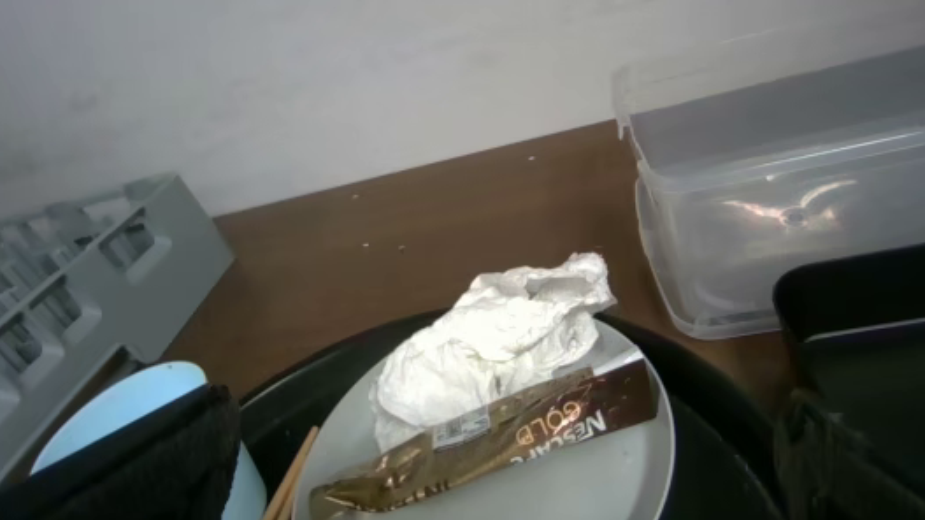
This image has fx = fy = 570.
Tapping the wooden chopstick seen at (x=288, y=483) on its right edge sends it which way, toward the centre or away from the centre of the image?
away from the centre
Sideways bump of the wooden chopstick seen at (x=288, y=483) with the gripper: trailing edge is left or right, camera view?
right
